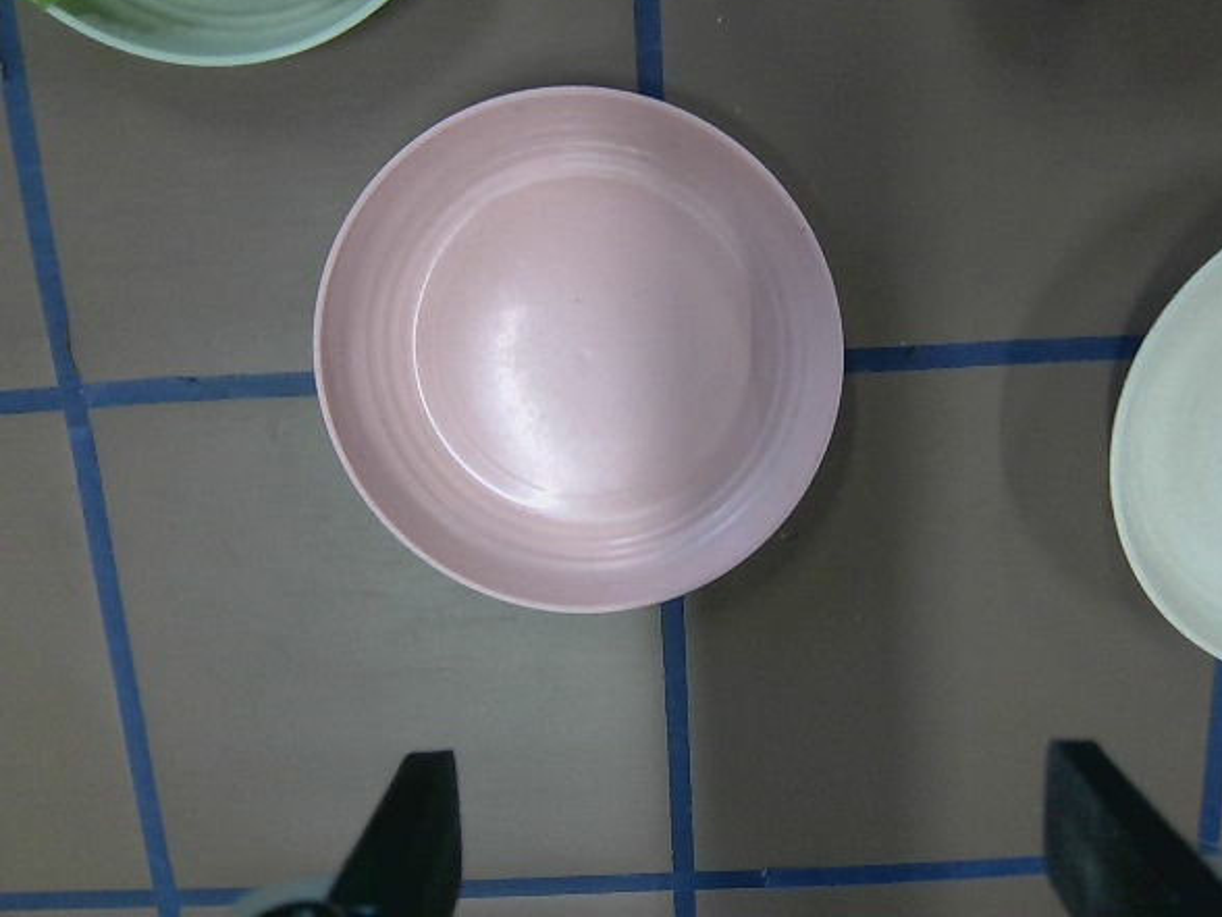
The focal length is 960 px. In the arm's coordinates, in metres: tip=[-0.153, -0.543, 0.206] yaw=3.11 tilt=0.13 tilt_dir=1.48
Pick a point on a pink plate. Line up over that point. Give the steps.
Pink plate: at (578, 350)
Spot straight below the gripper: (706, 431)
Error right in the picture ≈ -0.050 m
Error up in the picture ≈ 0.032 m
Picture right, in the arm's axes = (cos(yaw), sin(yaw)) = (cos(3.11), sin(3.11)) = (-1.000, 0.032)
Picture up, in the arm's axes = (-sin(yaw), cos(yaw)) = (-0.032, -1.000)
Move = error right × picture right + error up × picture up = -0.050 × (-1.000, 0.032) + 0.032 × (-0.032, -1.000) = (0.049, -0.034) m
Target = tip + move = (-0.153, -0.543) + (0.049, -0.034) = (-0.104, -0.577) m
Length of the move = √(0.049² + (-0.034)²) = 0.060 m
Lined up to begin with (within 0.02 m)? 0.060 ≥ 0.02, so no
